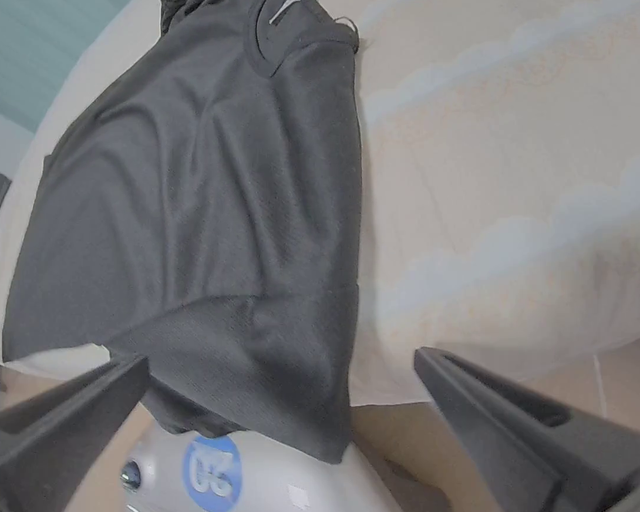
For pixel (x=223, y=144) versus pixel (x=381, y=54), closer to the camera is pixel (x=381, y=54).
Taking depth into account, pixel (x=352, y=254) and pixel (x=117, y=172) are 257 mm apart.
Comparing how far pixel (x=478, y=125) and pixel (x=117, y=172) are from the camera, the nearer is pixel (x=478, y=125).
